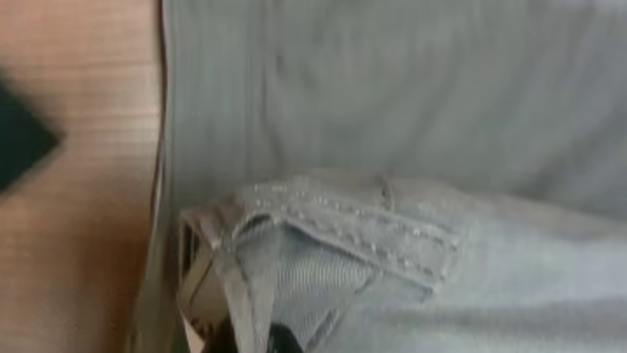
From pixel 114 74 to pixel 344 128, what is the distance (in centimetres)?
11.2

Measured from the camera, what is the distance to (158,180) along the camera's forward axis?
243mm

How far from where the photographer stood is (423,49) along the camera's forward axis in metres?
0.29

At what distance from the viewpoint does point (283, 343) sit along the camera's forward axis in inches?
3.32

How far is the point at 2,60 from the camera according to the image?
0.22 metres

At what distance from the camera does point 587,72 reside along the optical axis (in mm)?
320

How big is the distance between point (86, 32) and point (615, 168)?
28.9 centimetres

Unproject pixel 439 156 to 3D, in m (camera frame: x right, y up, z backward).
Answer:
(0.064, 0.011, -0.299)

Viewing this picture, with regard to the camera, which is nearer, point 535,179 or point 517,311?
point 517,311

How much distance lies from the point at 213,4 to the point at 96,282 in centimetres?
13.5

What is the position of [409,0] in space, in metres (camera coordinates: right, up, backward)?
(0.047, 0.087, -0.284)

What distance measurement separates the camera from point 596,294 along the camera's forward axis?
0.32 m

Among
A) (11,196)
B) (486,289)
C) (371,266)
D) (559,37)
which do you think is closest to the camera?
(11,196)

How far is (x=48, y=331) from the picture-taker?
0.24 m

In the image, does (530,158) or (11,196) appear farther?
(530,158)

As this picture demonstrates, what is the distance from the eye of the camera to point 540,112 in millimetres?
315

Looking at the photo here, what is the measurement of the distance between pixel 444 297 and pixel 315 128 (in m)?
0.10

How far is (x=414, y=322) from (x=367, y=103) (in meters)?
0.11

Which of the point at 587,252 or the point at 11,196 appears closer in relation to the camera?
the point at 11,196

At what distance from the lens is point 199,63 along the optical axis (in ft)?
0.83

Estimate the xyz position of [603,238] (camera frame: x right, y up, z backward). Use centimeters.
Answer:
(15.4, -3.3, -32.1)

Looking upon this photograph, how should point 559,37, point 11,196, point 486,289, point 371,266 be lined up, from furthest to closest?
point 559,37, point 486,289, point 371,266, point 11,196

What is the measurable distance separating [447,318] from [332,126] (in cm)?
10.7
